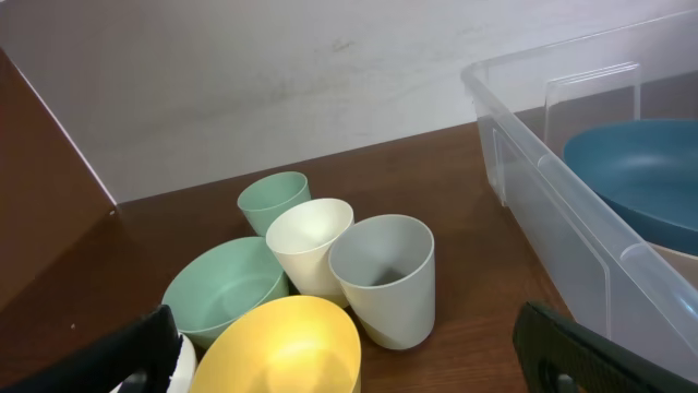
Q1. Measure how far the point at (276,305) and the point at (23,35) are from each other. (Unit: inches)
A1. Close to 25.2 inches.

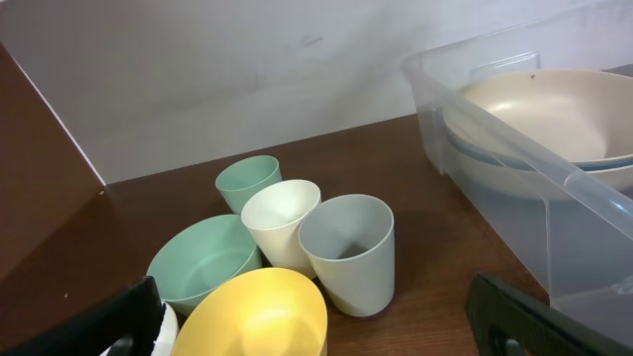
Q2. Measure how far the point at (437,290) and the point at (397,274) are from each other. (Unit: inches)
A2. Close to 1.5 inches.

